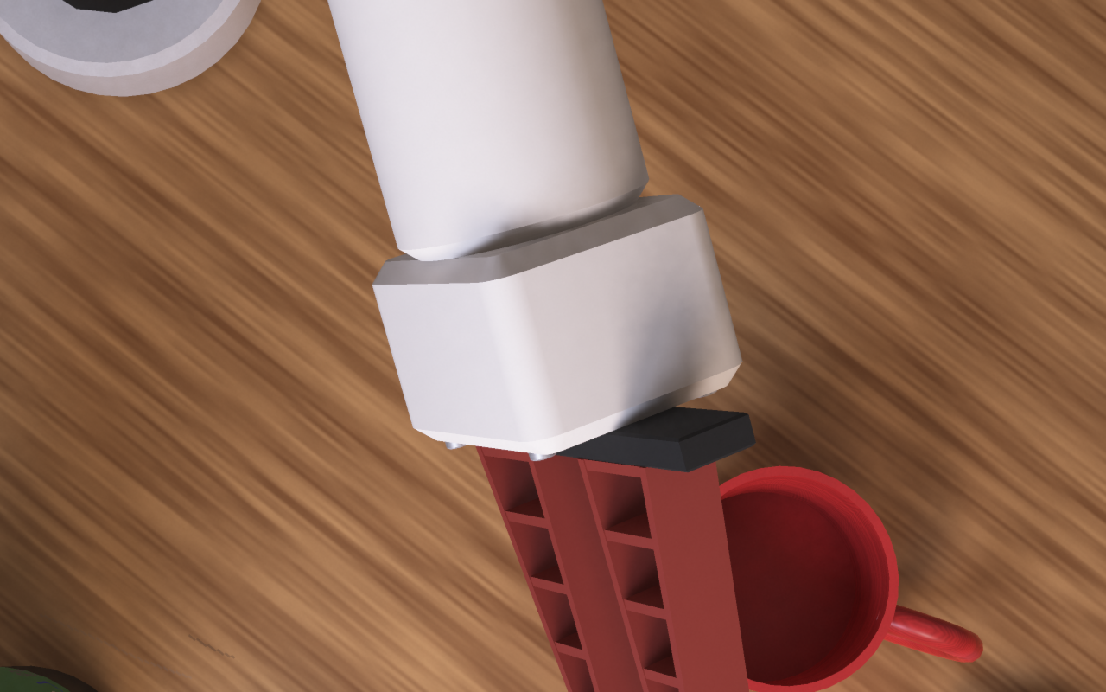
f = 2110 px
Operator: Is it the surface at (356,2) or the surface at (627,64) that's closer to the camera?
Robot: surface at (356,2)
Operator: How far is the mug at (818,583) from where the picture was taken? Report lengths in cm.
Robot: 75.1
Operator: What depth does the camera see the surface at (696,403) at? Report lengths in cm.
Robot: 76.4
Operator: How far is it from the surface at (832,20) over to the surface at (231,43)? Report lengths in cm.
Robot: 22.3
